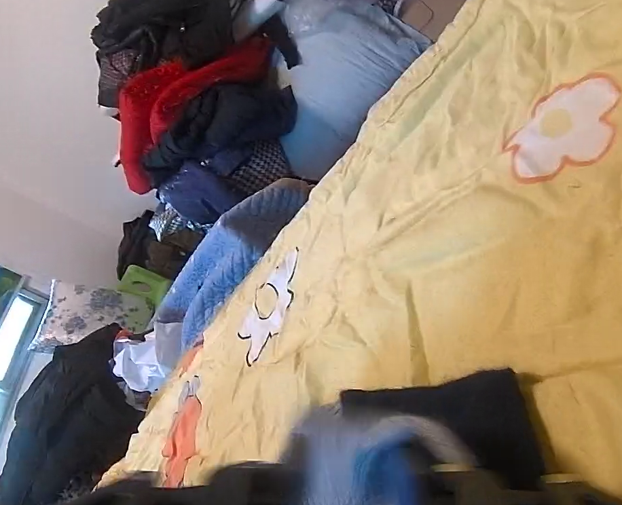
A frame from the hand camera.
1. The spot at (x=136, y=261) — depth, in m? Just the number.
2.584
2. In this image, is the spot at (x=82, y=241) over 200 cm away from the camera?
yes
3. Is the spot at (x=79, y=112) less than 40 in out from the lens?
no
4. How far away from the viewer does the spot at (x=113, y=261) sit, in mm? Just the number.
2827
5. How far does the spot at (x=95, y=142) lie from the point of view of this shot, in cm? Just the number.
243.3
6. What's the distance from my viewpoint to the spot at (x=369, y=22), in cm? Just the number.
147.3
